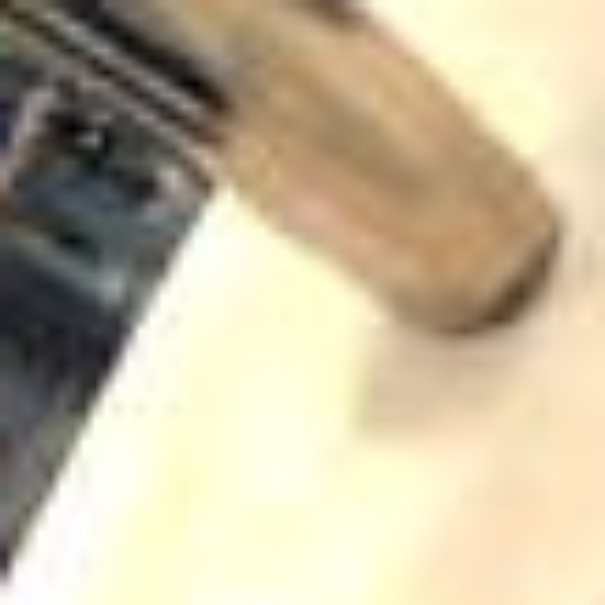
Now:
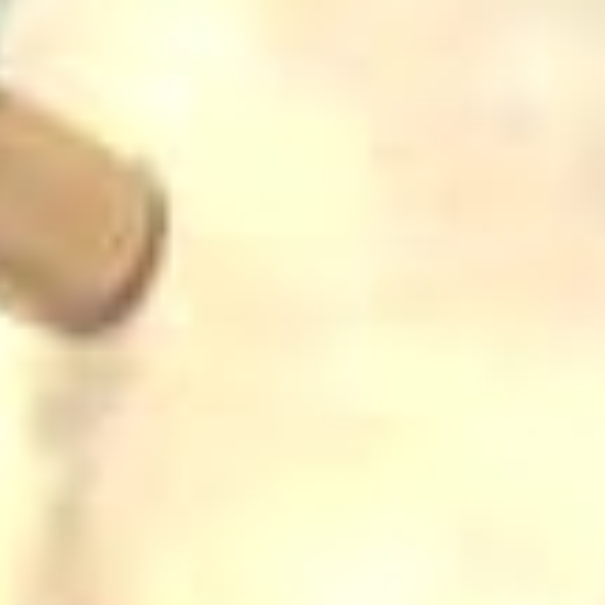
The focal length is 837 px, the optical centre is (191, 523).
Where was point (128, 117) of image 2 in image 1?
[512, 126]
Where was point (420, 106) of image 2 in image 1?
out of view
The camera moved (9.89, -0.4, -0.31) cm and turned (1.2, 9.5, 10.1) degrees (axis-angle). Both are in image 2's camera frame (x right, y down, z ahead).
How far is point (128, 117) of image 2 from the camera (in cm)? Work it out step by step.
Same point in image 1: (512, 126)
Lens distortion: too large to triangulate
Depth ≈ 46.4 cm
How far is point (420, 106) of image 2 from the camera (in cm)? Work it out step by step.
Same point in image 1: out of view, so can't triangulate
Depth ≈ 30.6 cm
